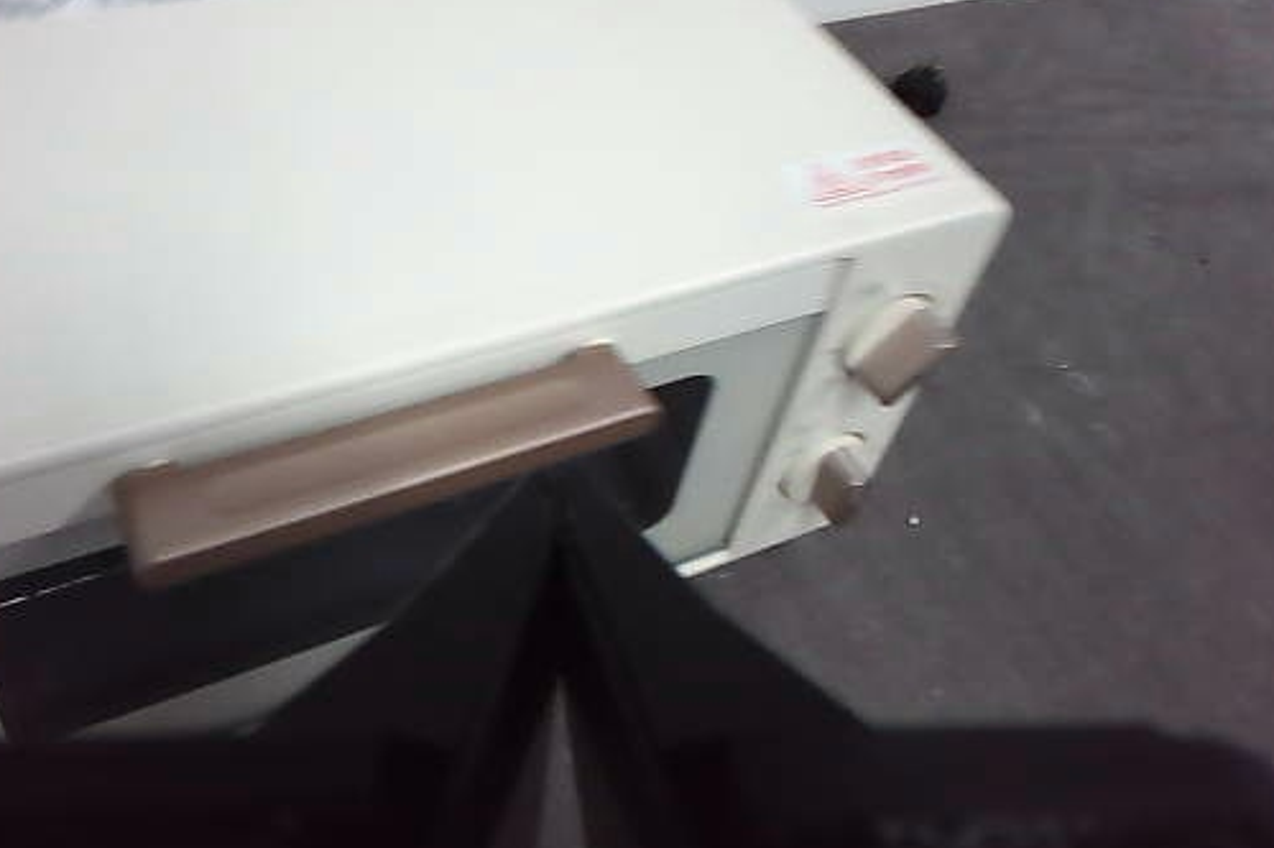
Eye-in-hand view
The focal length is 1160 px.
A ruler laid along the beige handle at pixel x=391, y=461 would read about 13.3 cm.
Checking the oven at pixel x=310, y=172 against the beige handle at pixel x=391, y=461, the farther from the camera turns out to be the oven.
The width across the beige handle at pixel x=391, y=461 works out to 2.6 cm.
